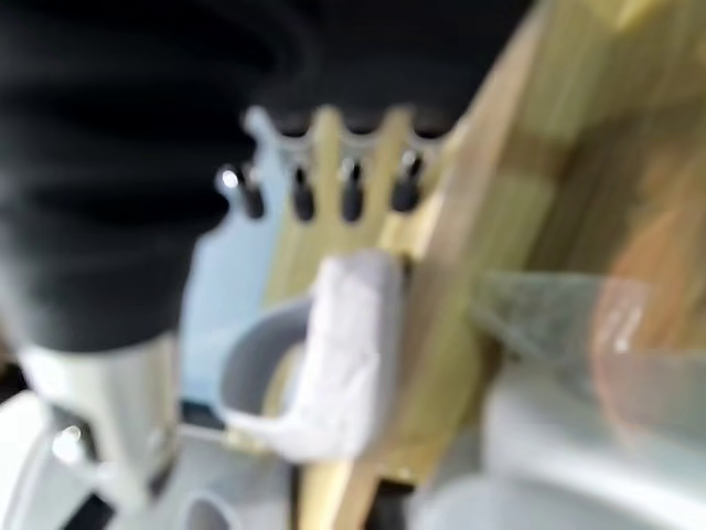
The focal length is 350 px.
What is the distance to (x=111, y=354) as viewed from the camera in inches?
2.73

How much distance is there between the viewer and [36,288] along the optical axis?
0.06m

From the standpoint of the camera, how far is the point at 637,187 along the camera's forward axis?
9.61 inches

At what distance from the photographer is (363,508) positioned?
0.14 m

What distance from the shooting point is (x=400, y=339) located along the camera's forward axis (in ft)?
0.38

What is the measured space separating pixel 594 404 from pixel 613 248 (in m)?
0.17

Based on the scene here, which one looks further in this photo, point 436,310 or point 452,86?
point 436,310

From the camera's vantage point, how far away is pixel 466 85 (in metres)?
0.07

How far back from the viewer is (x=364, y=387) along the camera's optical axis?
10.4 centimetres

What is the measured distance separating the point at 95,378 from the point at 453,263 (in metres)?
0.11

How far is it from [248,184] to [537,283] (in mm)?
249

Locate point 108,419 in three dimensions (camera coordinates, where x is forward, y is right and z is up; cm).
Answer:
(7.8, -5.1, -3.0)

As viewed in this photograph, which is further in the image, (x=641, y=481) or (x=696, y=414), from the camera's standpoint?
(x=696, y=414)

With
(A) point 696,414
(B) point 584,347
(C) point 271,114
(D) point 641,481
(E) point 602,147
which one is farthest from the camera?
(E) point 602,147

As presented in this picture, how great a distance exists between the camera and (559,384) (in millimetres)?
145

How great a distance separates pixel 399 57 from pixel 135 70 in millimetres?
43

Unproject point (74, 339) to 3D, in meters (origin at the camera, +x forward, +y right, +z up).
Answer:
(0.065, -0.049, -0.011)

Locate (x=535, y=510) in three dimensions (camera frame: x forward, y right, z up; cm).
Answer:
(10.9, 6.3, -7.2)

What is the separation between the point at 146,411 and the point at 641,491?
0.14m

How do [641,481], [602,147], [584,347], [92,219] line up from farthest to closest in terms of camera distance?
1. [602,147]
2. [584,347]
3. [641,481]
4. [92,219]

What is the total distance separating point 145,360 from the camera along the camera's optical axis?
0.07m

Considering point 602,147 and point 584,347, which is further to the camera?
point 602,147

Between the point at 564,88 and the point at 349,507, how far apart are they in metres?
0.36
